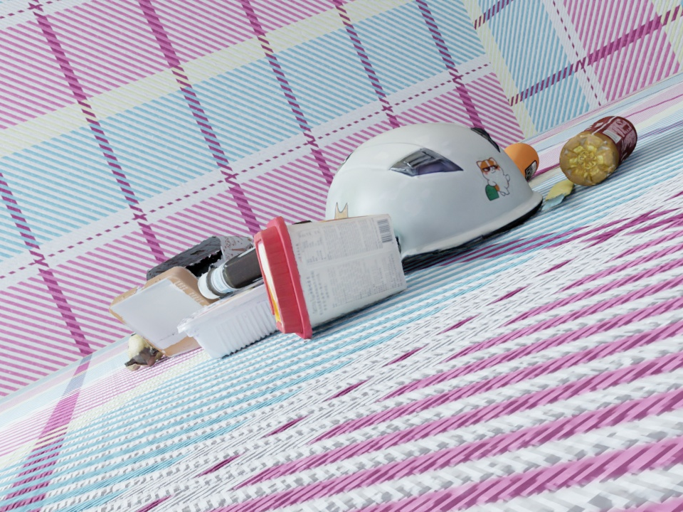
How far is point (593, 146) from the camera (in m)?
0.726
